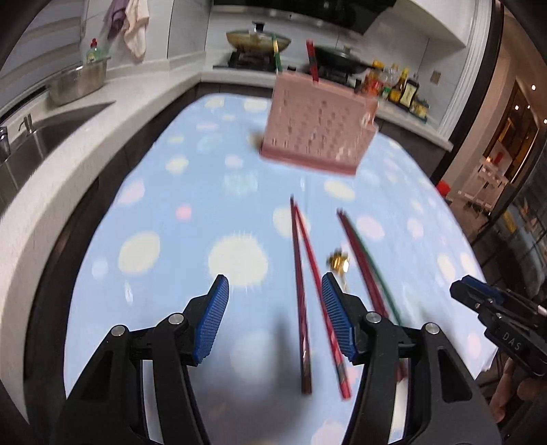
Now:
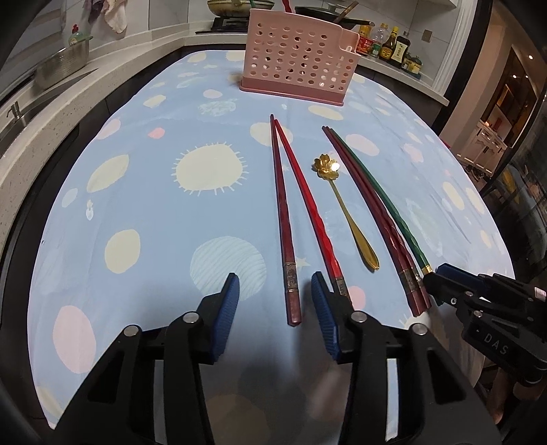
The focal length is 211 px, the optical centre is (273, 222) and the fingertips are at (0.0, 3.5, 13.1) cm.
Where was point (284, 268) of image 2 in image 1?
[301, 359]
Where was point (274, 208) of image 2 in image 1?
[295, 308]
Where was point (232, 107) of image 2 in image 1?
[255, 184]
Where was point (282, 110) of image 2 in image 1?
[301, 191]
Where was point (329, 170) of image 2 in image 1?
[341, 268]
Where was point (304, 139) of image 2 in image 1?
[320, 229]
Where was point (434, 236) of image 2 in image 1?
[422, 318]
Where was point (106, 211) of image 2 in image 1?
[144, 298]
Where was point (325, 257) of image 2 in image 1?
[331, 349]
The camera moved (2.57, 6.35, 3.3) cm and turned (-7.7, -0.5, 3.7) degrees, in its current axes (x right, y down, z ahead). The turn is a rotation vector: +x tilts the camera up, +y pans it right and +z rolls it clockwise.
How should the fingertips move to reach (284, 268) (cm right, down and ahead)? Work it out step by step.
In image 1: (301, 359)
Lens distortion: too large to triangulate
Depth ~ 13.4 cm
Right of the camera = (x - centre x) * depth / focal length = (284 - 273) * 13.4 / 211 = 0.7 cm
Down from the camera = (y - centre y) * depth / focal length = (268 - 222) * 13.4 / 211 = 2.9 cm
From the fingertips = (right, down, depth) - fingertips = (0.7, 2.9, 13.4) - (0.0, 3.5, 13.1) = (0.7, -0.6, 0.3) cm
Is that point where the fingertips would close? yes
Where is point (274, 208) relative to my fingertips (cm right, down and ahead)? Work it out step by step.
In image 1: (295, 308)
Lens distortion: too large to triangulate
Depth ~ 16.1 cm
Right of the camera = (x - centre x) * depth / focal length = (274 - 273) * 16.1 / 211 = 0.1 cm
Down from the camera = (y - centre y) * depth / focal length = (208 - 222) * 16.1 / 211 = -1.1 cm
From the fingertips = (right, down, depth) - fingertips = (0.1, -1.1, 16.1) - (0.0, 3.5, 13.1) = (0.1, -4.6, 3.0) cm
Is that point where the fingertips would close? no
